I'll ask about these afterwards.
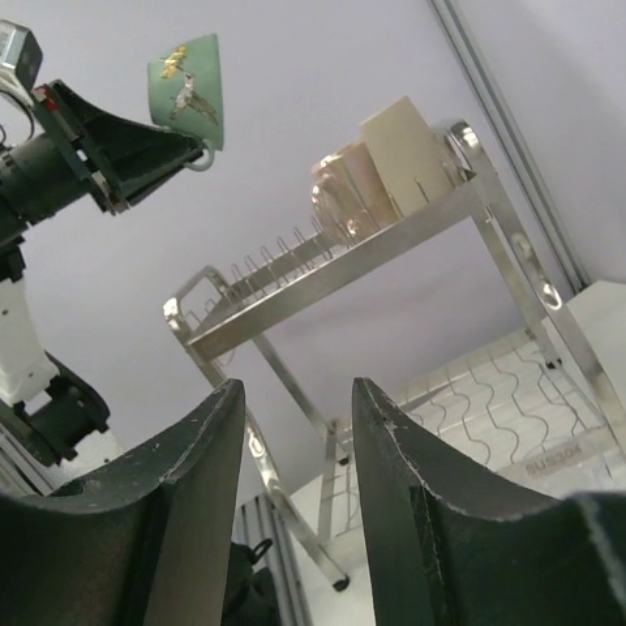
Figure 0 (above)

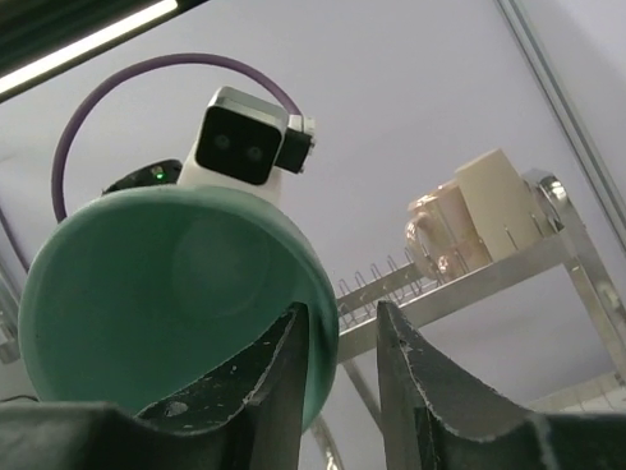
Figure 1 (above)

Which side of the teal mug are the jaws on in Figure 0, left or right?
Right
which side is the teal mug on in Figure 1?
Left
